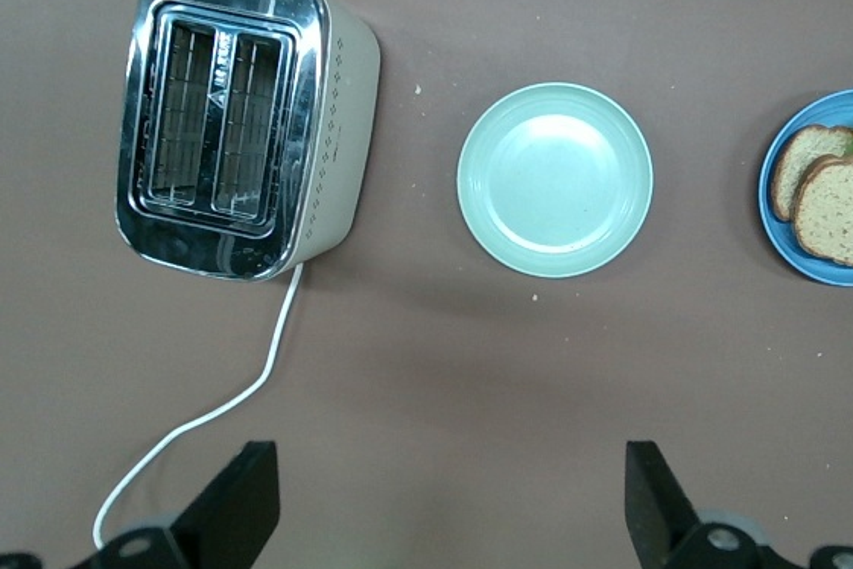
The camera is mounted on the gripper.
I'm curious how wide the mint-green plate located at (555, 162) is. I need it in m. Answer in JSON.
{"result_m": 0.199}
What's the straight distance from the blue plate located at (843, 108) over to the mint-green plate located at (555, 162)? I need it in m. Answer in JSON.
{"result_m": 0.295}
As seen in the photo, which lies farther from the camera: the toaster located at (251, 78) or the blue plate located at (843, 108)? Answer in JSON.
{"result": "blue plate"}
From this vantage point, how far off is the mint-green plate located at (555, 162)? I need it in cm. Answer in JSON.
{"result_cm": 61.9}
